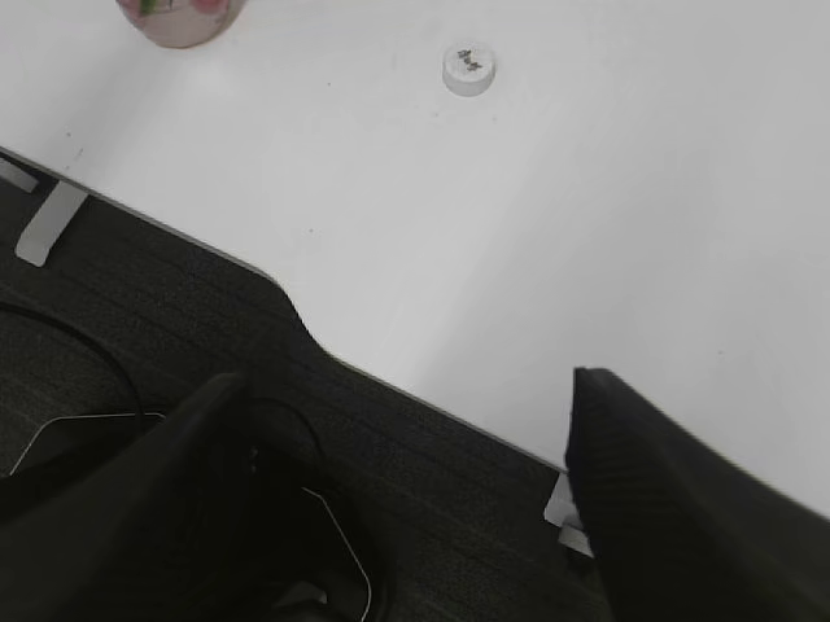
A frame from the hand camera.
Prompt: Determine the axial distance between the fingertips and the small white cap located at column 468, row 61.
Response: Around 28.5 cm

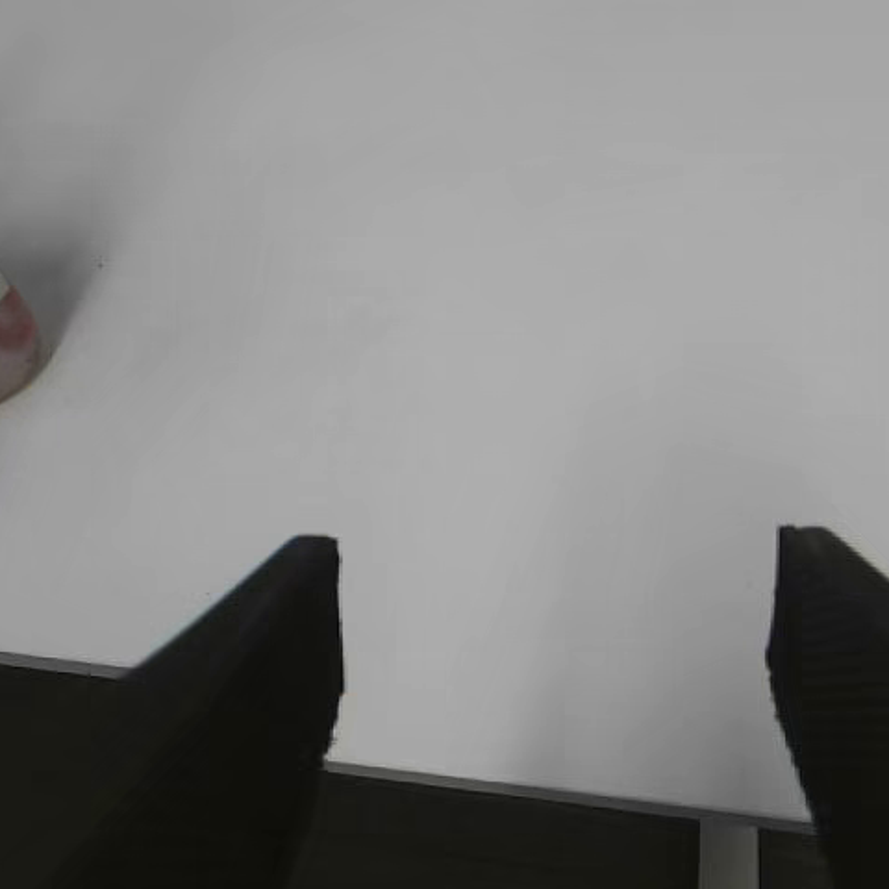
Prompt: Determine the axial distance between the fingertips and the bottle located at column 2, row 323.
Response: Around 27.4 cm

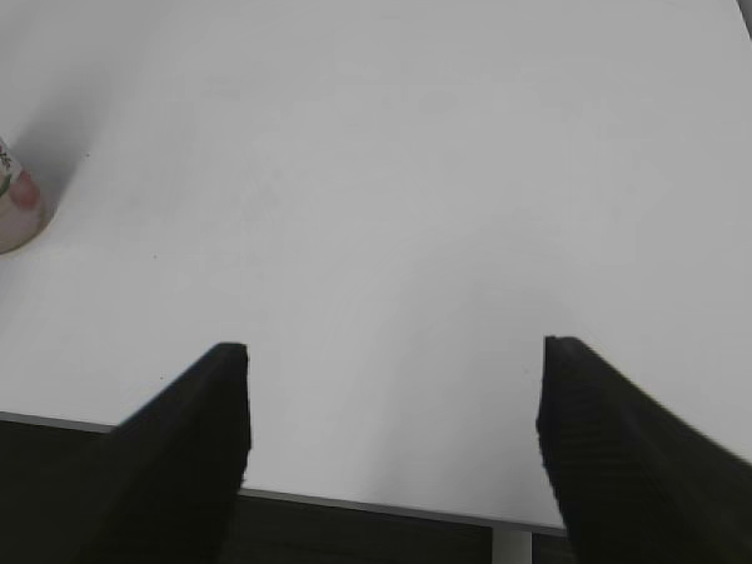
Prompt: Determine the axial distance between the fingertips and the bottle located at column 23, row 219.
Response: Around 27.4 cm

